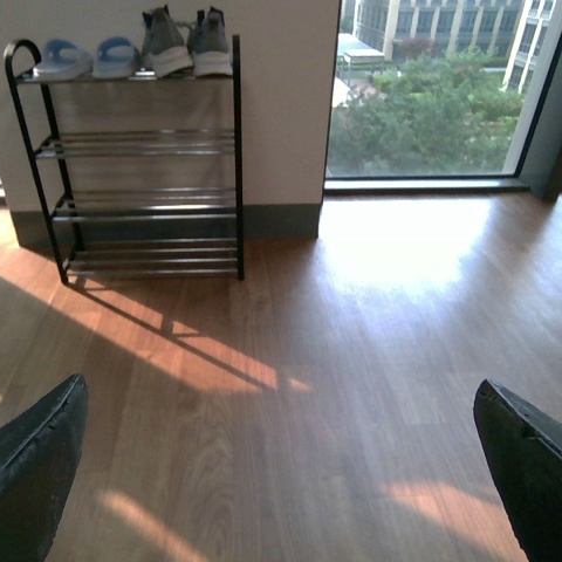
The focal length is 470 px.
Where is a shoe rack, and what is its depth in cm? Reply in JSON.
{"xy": [81, 252], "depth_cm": 140.5}
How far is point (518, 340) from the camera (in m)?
1.055
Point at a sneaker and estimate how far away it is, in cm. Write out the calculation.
Pixel: (164, 52)
Edges: (143, 48), (181, 34)
Size in pixels = sqrt((181 - 143)^2 + (48 - 34)^2) = 40 px
True size: about 8.9 cm
Distance = focal length * true size / size in pixels = 470 * 8.9 / 40 = 104.6 cm
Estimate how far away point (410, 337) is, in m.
1.063
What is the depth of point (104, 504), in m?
0.734
